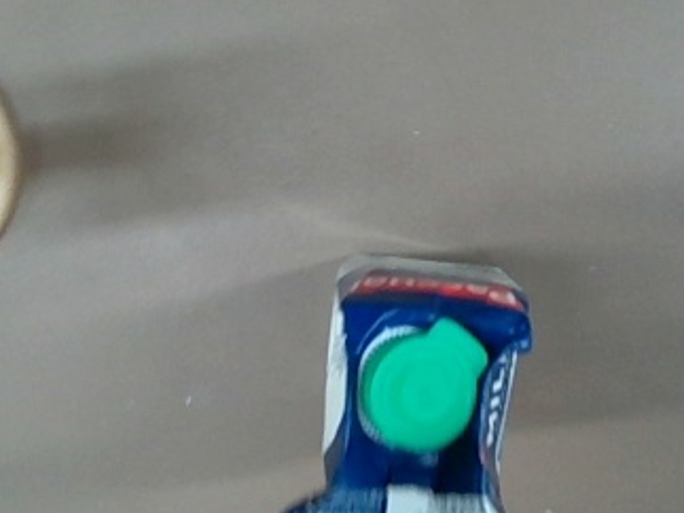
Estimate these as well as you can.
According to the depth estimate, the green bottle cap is 22 centimetres from the camera.
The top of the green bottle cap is 19 centimetres above the table.
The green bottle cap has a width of 4 centimetres.
